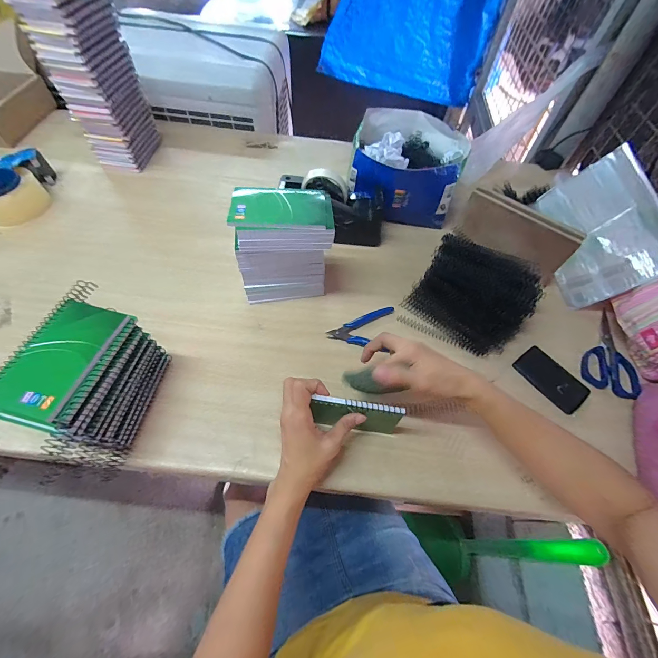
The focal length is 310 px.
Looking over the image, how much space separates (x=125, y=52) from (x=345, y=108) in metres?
1.881

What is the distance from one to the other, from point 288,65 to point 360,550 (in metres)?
1.256

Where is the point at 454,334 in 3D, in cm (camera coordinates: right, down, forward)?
(21.4, 0.9, 53.1)

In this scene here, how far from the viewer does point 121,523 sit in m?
1.178

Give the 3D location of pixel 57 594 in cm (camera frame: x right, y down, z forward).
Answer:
(-91.6, 89.7, 105.6)

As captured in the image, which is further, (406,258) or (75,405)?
(406,258)

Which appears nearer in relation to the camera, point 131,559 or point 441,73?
point 131,559

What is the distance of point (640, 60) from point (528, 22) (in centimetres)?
79.9

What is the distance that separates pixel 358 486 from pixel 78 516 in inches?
53.52

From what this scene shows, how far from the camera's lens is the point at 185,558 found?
3.538 ft

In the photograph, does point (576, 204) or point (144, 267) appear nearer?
point (144, 267)

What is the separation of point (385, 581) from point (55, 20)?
105.8cm

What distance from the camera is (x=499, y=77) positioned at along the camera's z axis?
1.531 m

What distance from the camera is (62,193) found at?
69.0 cm

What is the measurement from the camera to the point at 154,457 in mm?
404

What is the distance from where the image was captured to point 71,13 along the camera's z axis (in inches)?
20.81

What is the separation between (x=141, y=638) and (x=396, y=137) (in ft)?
5.172

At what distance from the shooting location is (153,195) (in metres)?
0.689

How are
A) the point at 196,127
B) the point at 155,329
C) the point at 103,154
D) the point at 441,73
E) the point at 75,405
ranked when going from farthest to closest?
the point at 441,73
the point at 196,127
the point at 103,154
the point at 155,329
the point at 75,405

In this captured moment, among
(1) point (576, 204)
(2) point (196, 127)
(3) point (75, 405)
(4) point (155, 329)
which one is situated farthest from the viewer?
(2) point (196, 127)

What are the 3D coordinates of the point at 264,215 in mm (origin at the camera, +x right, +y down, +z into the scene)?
(-88, -155, 427)

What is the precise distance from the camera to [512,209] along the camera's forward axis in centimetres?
55.7

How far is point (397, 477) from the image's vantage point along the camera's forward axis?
395 mm
